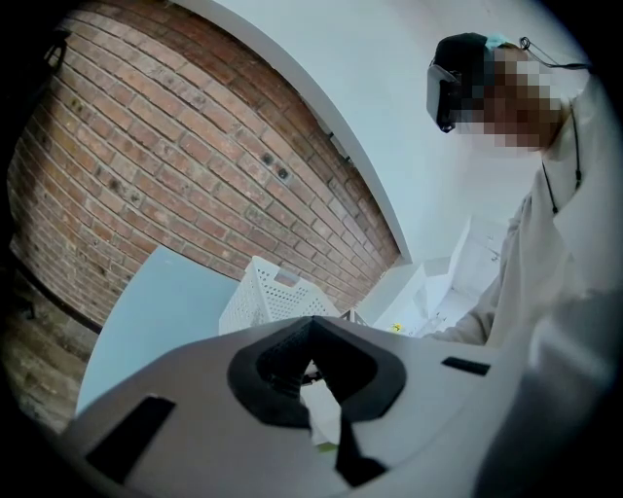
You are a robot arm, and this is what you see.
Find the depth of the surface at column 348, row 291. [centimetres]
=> 96.5
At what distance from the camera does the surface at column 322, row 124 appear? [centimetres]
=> 43.2
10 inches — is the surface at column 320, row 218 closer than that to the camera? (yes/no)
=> no
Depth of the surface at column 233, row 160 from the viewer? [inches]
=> 15.1
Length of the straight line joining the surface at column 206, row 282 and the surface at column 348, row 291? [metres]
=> 0.835
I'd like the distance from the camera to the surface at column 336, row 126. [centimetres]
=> 39.9
